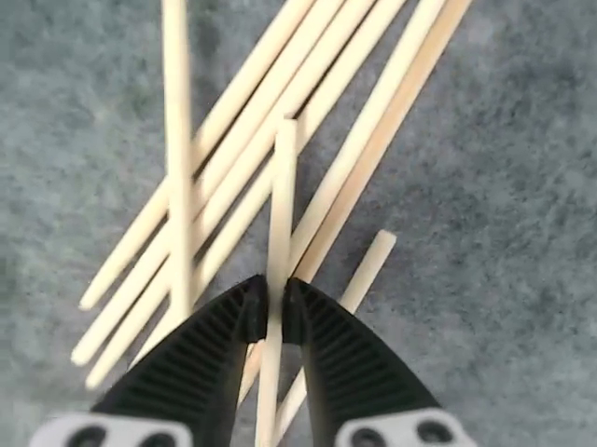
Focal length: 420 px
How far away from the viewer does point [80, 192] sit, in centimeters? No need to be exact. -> 12 centimeters.
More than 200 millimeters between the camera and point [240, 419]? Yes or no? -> No.
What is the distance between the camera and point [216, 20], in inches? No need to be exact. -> I'd estimate 4 inches.
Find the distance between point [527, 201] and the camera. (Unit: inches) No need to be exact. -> Depth: 5 inches.
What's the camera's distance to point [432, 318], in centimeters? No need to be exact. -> Estimated at 15 centimeters.
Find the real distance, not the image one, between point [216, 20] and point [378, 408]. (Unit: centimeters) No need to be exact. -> Somewhere around 10 centimeters.
